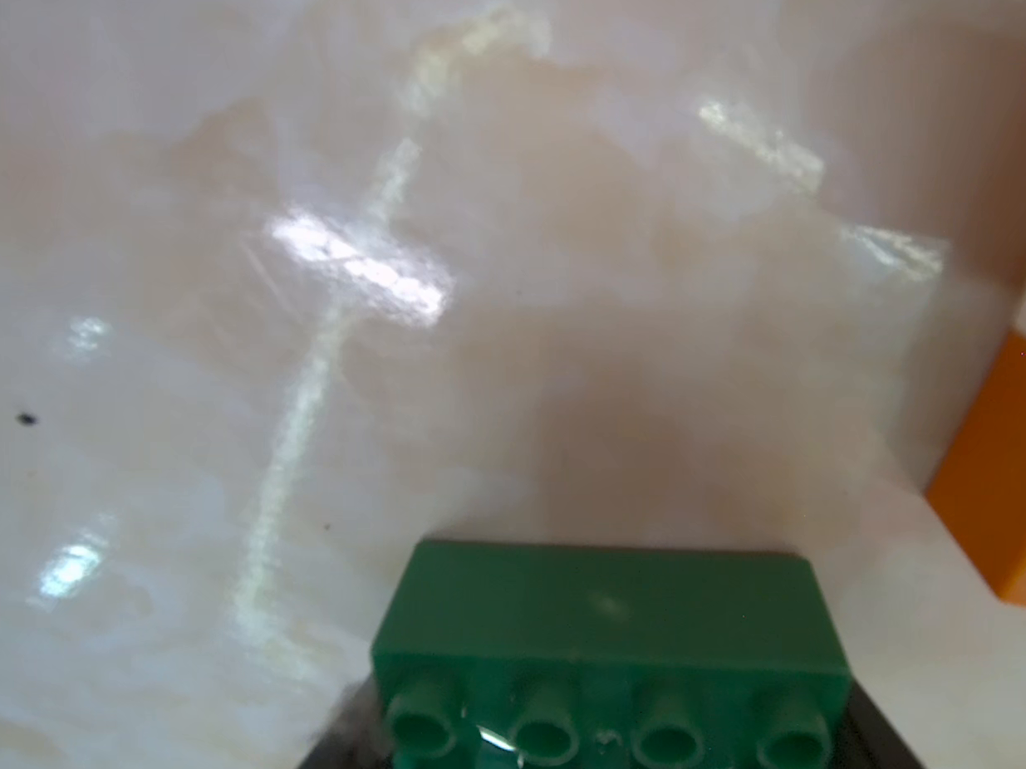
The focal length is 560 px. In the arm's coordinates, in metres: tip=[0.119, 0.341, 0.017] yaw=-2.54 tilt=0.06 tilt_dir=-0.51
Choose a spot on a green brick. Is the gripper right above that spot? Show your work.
Green brick: at (559, 657)
Going straight down, the gripper lands at: (599, 688)
Offset right in the picture ≈ -0.005 m
Offset up in the picture ≈ 0.025 m
Picture right, in the arm's axes = (cos(yaw), sin(yaw)) = (cos(-2.54), sin(-2.54)) = (-0.824, -0.566)
Picture up, in the arm's axes = (-sin(yaw), cos(yaw)) = (0.566, -0.824)
Move = offset right × picture right + offset up × picture up = -0.005 × (-0.824, -0.566) + 0.025 × (0.566, -0.824) = (0.018, -0.018) m
Goal = tip + move = (0.119, 0.341) + (0.018, -0.018) = (0.137, 0.323) m
Distance to move = √(0.018² + (-0.018)²) = 0.025 m
Lined up (within 0.02 m)? 0.025 ≥ 0.02, so no
